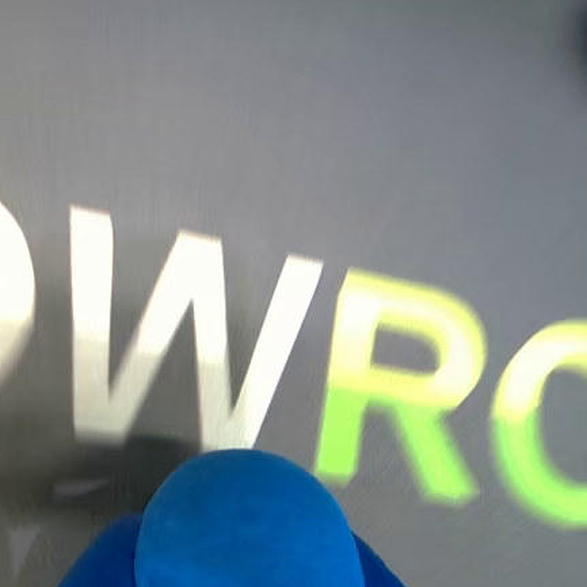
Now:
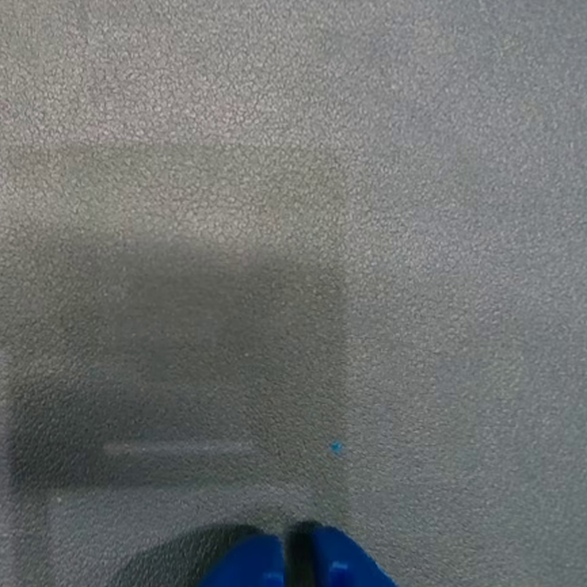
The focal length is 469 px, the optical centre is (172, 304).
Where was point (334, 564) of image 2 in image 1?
on the gripper
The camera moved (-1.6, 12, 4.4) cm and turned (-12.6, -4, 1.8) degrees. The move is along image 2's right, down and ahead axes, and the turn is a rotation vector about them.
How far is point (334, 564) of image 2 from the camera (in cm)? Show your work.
Same point in image 1: it moves with the camera, so can't triangulate
Depth ≈ 7.1 cm
